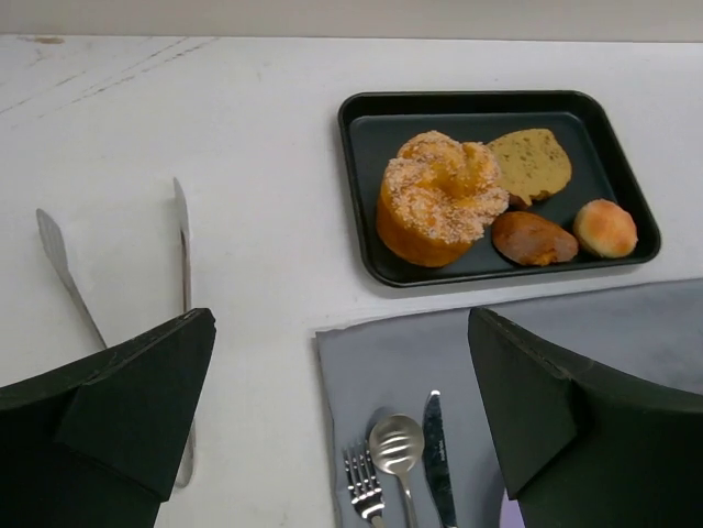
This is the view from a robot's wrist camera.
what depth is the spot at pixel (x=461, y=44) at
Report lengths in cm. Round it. Approximately 58 cm.
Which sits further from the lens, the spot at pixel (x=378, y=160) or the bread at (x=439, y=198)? That would be the spot at pixel (x=378, y=160).
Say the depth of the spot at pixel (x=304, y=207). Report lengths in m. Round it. It's 0.45 m away.
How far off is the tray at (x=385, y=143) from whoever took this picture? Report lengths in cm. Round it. 50 cm.
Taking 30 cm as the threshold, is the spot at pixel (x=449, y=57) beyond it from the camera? Yes.
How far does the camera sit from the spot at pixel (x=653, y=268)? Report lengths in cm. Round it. 48 cm.
